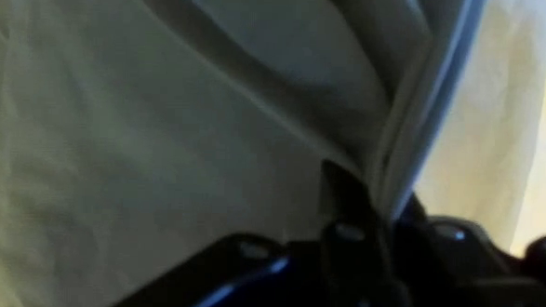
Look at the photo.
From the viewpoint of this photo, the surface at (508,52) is 11.3 inches away.
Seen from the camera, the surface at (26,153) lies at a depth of 8.5 inches.
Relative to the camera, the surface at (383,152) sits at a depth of 5.6 inches.
